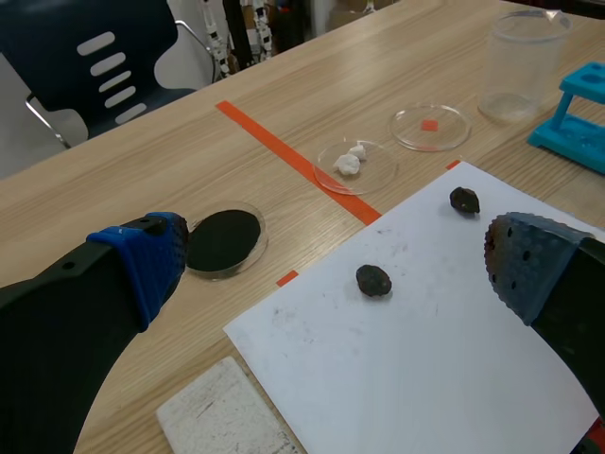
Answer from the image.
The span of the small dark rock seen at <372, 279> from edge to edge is 0.026 meters.
